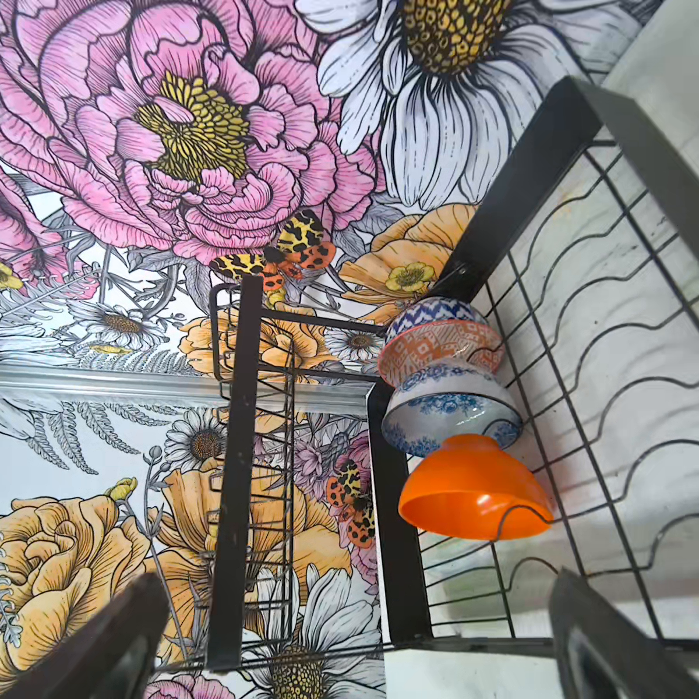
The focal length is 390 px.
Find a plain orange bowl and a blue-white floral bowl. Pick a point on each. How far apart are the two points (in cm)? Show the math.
Plain orange bowl: pixel (469, 486), depth ≈ 27.1 cm
Blue-white floral bowl: pixel (449, 401), depth ≈ 30.7 cm
Offset in the image plane ≈ 5.2 cm
Depth offset = 30.7 - 27.1 = 3.6 cm
Total distance = √(offset in the image plane² + depth offset²) = √(5.2² + 3.6²) = 6.3 cm
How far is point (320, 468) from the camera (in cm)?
76.3
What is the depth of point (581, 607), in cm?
8.1
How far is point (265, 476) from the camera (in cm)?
72.3
